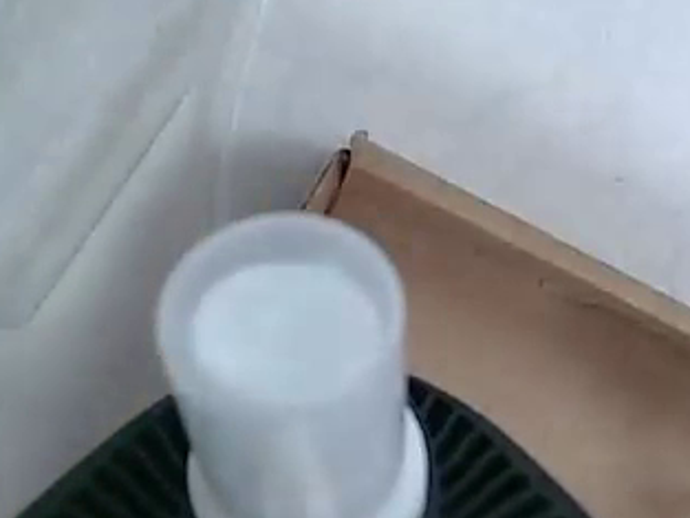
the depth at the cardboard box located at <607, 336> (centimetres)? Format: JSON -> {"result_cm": 23}
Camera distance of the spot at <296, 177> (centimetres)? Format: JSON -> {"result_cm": 24}
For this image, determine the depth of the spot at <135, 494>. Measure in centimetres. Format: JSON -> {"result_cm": 11}
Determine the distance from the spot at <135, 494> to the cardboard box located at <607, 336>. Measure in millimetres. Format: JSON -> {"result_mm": 146}
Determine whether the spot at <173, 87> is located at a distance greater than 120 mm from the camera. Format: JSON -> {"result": true}
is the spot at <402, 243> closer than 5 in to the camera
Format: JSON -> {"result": false}
